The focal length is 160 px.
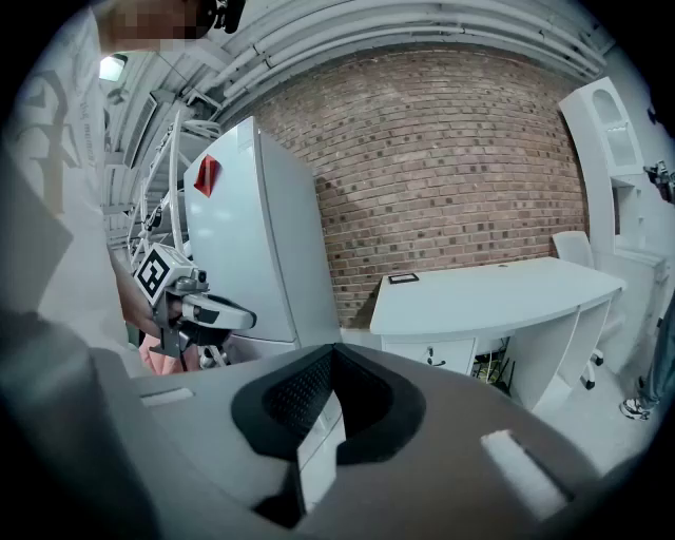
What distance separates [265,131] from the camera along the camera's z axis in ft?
3.36

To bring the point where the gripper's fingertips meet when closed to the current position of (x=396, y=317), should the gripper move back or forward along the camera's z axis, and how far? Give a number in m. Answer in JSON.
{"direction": "forward", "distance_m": 0.384}

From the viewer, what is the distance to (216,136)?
0.82 meters

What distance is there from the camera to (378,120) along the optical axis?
0.78 meters

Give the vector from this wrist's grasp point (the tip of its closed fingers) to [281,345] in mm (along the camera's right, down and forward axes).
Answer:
(-202, 253, 453)

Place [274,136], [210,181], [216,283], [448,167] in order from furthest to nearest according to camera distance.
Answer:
1. [274,136]
2. [448,167]
3. [216,283]
4. [210,181]

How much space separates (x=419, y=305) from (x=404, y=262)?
44.6cm

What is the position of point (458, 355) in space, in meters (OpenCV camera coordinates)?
(0.415, 0.303, 0.416)

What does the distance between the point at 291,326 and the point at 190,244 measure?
0.65 meters

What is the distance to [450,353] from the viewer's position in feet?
1.39

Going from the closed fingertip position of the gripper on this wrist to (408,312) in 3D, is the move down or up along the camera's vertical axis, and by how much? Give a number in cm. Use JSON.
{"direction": "down", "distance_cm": 10.7}

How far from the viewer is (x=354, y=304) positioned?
1.10 metres

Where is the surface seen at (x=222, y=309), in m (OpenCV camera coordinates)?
(-0.156, 0.060, 0.189)

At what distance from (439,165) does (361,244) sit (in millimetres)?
685

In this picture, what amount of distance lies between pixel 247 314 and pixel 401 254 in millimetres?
908

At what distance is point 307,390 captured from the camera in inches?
2.87

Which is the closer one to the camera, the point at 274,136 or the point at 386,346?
the point at 386,346

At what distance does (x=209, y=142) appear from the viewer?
2.668 ft

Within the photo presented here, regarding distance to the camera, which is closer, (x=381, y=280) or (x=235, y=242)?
(x=235, y=242)

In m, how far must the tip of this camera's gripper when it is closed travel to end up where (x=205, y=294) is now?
0.24

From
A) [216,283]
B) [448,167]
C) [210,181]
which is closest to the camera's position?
[210,181]

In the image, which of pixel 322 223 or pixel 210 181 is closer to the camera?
pixel 210 181

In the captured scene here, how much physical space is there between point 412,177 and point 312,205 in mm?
616

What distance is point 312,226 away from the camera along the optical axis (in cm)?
85.3

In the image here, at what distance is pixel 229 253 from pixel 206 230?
0.591 feet

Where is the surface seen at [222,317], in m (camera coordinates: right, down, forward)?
(-0.157, 0.072, 0.188)

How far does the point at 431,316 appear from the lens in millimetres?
452
